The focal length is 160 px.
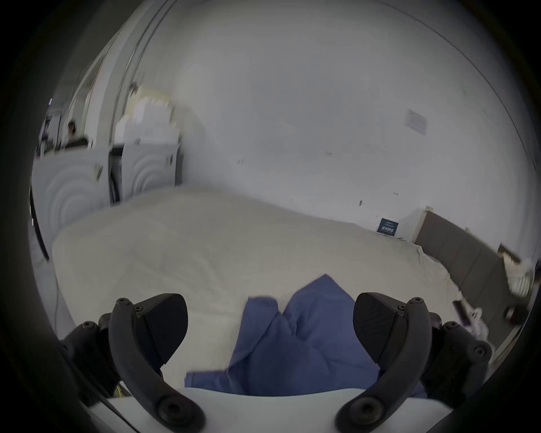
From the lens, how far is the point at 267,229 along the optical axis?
77.6 cm

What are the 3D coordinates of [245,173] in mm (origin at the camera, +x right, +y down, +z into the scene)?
(-201, -346, 1235)

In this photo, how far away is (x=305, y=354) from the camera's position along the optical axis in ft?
0.79

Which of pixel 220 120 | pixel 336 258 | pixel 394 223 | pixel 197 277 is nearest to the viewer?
pixel 197 277

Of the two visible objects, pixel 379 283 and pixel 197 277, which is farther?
pixel 379 283

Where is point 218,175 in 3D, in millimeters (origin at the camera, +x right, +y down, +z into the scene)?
(-451, -360, 1295)

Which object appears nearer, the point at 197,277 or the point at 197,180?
the point at 197,277

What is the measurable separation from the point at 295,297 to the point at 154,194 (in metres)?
1.08

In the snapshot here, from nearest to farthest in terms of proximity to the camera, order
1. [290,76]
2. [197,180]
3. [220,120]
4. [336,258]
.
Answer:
1. [336,258]
2. [290,76]
3. [220,120]
4. [197,180]

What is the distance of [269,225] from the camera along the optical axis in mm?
832

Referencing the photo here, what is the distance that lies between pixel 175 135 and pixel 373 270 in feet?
5.58

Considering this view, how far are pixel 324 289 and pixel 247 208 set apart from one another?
69.6 centimetres

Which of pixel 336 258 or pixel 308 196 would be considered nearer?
pixel 336 258

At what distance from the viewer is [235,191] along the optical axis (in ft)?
4.27

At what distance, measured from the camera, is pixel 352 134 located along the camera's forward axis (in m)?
0.95

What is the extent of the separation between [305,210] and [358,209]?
41.1cm

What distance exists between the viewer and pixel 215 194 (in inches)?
45.23

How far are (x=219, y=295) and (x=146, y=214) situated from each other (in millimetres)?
616

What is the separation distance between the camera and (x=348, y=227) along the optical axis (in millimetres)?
1032

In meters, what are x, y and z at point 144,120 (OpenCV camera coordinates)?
(-0.904, -0.691, 0.767)

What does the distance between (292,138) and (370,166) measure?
60.9 centimetres

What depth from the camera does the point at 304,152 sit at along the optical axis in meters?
1.08

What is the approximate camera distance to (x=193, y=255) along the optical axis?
0.48 metres
